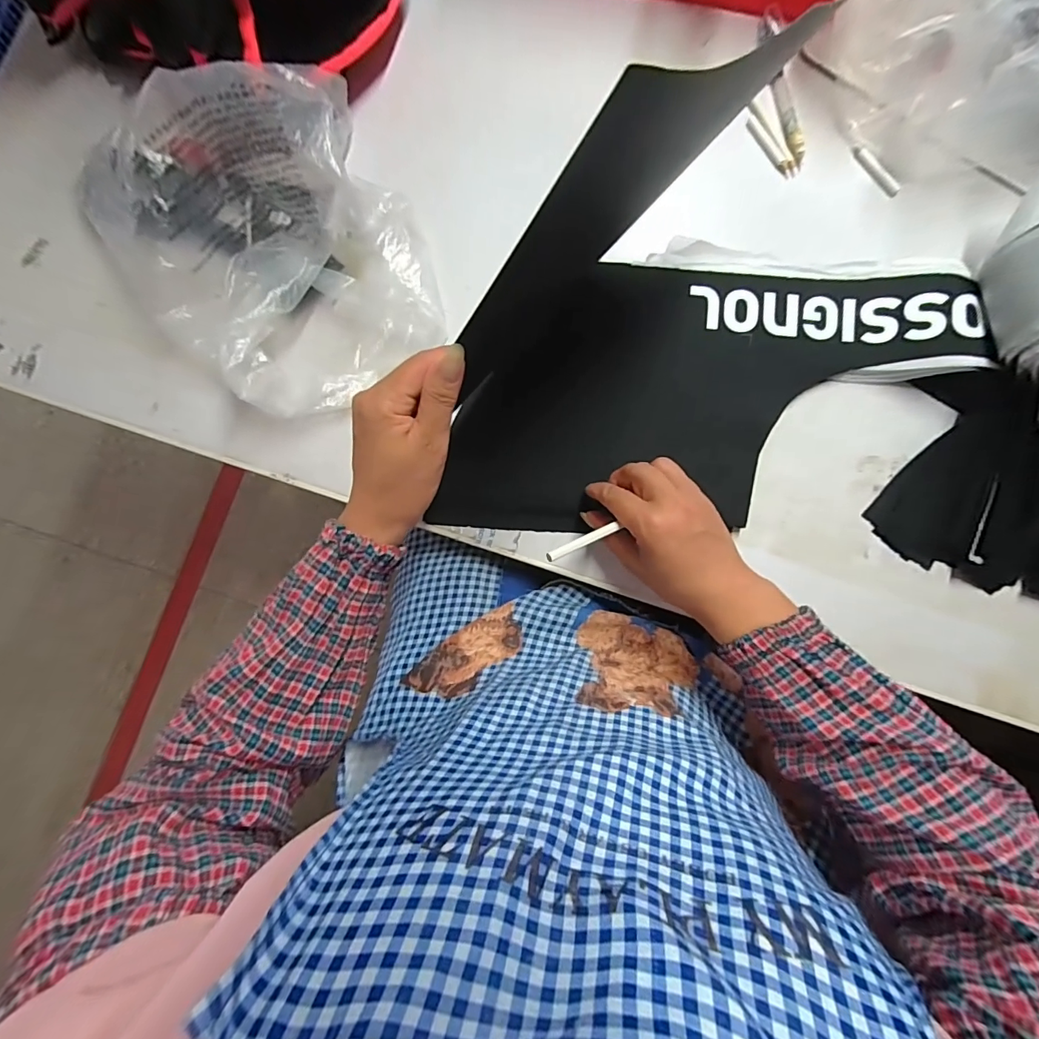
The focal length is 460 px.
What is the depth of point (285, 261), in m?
0.35
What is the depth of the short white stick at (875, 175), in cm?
43.7
